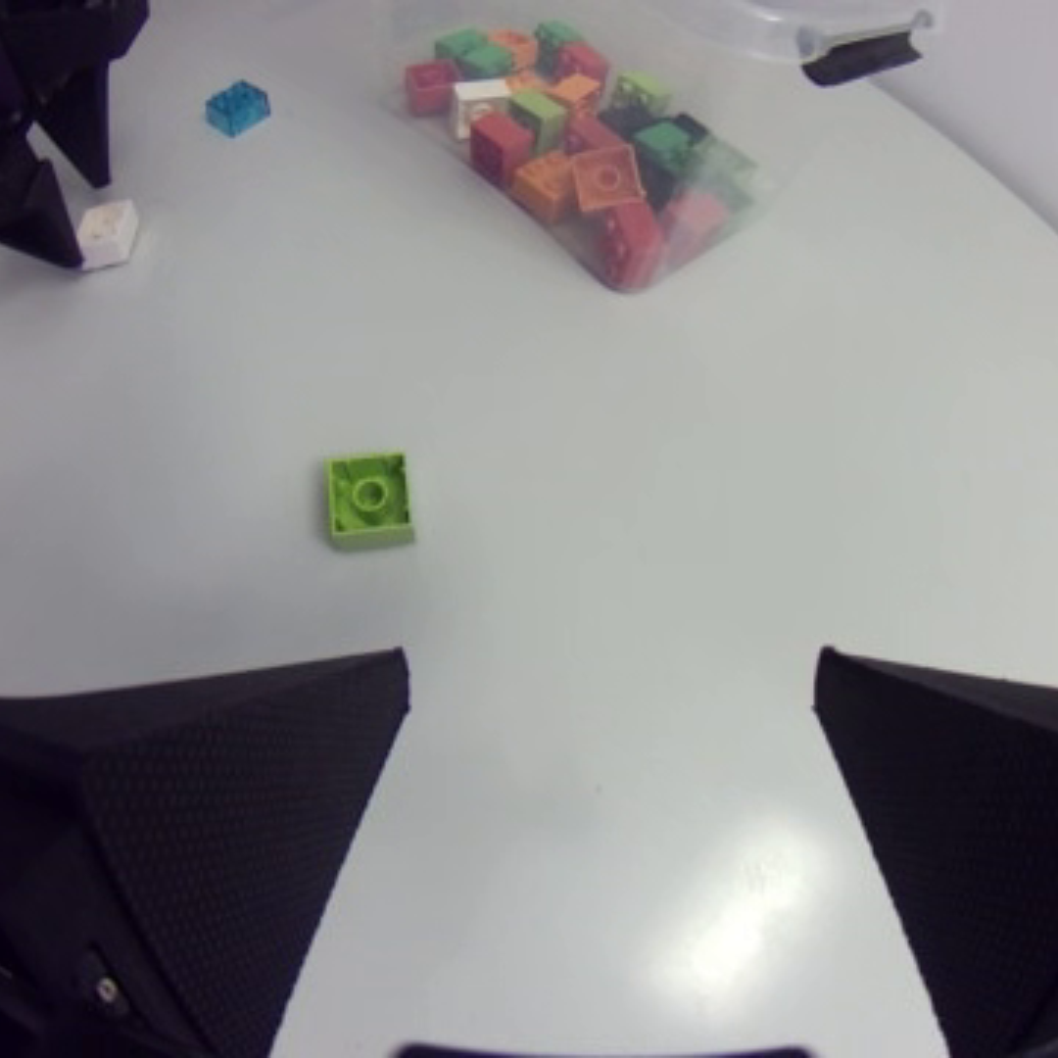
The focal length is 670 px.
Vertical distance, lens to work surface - 25.6 centimeters
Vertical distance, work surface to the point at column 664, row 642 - 0.0 centimeters
